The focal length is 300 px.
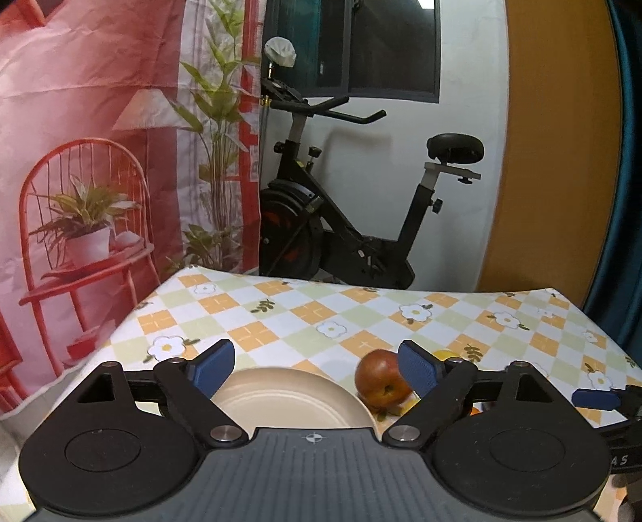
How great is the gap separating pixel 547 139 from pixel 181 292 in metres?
0.835

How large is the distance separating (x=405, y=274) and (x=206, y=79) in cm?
102.8

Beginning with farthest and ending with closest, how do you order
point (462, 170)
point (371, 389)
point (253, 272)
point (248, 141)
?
1. point (253, 272)
2. point (248, 141)
3. point (462, 170)
4. point (371, 389)

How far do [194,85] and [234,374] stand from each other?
2.935 ft

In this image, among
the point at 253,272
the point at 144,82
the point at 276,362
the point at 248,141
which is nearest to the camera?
the point at 276,362

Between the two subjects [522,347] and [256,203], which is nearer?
[522,347]

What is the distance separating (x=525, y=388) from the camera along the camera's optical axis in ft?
0.253

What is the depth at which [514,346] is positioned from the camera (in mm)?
397

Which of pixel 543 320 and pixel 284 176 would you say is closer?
pixel 543 320

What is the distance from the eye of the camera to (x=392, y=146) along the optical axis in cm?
126.6

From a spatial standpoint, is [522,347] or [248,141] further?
[248,141]

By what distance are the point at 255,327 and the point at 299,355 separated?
8.7cm

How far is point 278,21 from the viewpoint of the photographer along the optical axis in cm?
143.9

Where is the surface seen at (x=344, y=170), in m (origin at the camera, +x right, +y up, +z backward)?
(0.112, 0.435, -1.418)

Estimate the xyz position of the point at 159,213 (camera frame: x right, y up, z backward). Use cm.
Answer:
(-49.3, 15.0, -82.7)

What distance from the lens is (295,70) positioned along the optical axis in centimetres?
149.1

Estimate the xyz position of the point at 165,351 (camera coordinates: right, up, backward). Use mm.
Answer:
(-209, -119, -354)

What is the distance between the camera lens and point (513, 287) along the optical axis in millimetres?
650

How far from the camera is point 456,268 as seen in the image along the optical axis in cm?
130.1

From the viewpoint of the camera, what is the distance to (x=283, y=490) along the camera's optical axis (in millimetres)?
42

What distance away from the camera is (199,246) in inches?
39.33

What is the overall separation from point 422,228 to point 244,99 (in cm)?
92.9

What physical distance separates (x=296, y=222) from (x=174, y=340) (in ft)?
3.026
